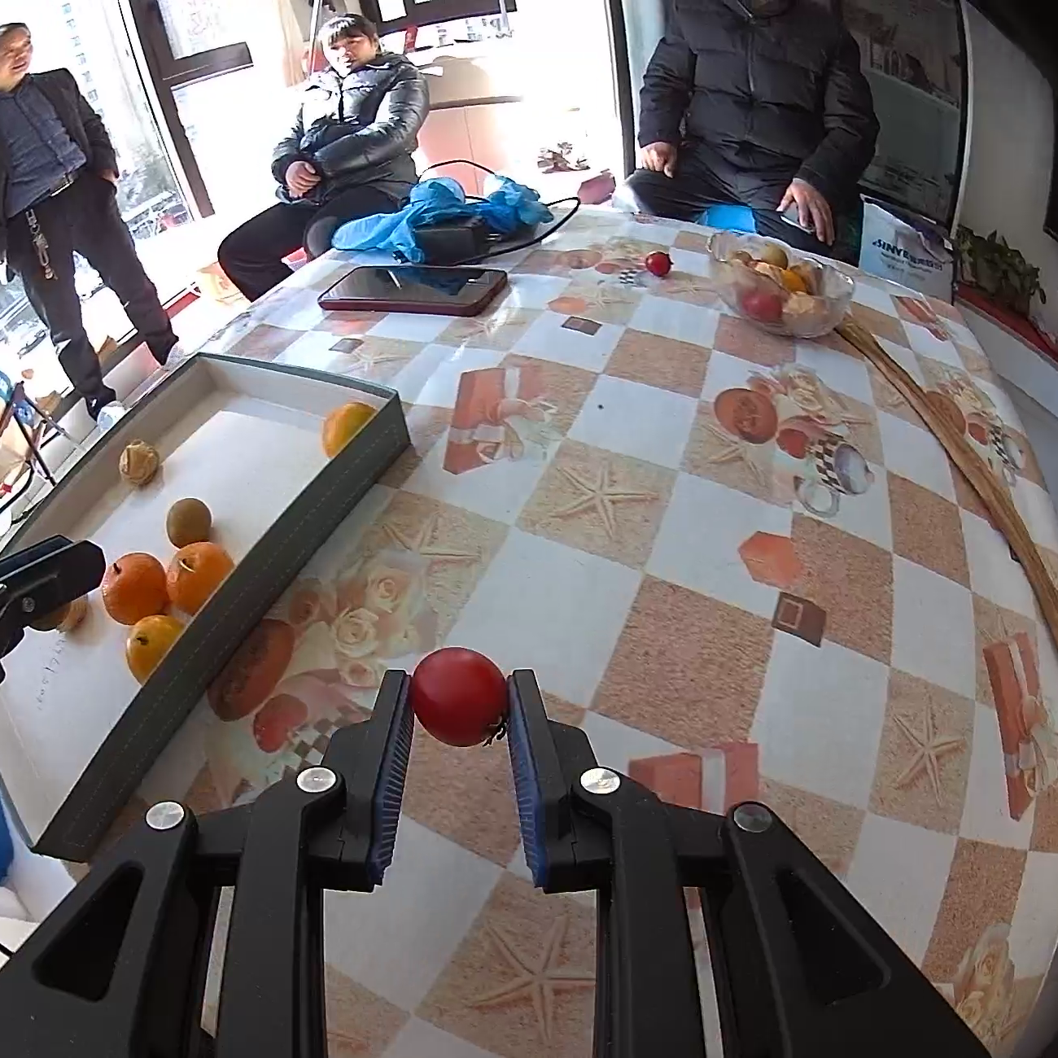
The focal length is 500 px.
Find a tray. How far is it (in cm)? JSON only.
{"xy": [72, 732], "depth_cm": 19.1}
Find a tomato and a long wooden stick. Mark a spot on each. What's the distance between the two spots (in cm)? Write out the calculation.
Tomato: at (456, 688), depth ≈ 11.1 cm
Long wooden stick: at (863, 339), depth ≈ 27.6 cm
Offset in the image plane ≈ 38.2 cm
Depth offset = 27.6 − 11.1 = 16.5 cm
Distance = √(offset in the image plane² + depth offset²) = √(38.2² + 16.5²) = 41.6 cm
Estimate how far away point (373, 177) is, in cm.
112.4
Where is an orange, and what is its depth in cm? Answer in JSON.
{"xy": [198, 567], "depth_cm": 20.4}
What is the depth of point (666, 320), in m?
0.317
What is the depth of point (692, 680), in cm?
17.4
